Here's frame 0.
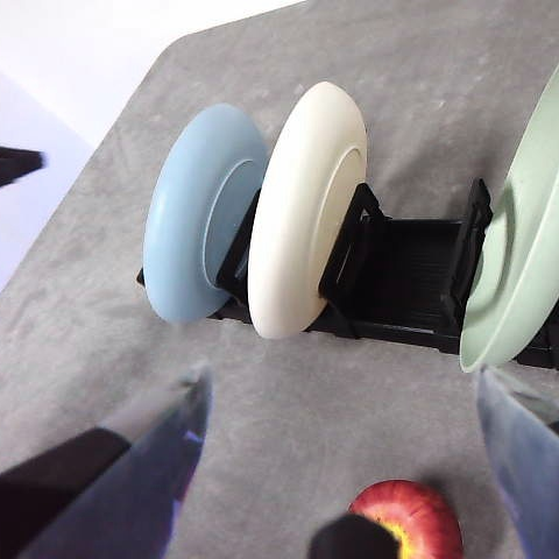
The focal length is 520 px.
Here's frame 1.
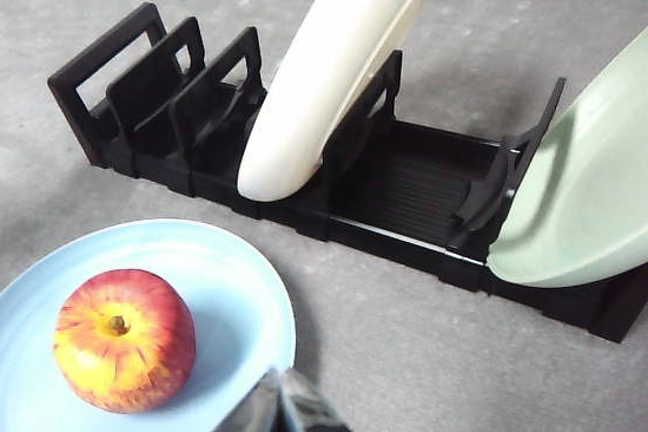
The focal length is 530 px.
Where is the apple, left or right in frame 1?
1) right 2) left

2) left

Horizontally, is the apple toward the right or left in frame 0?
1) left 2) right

2) right

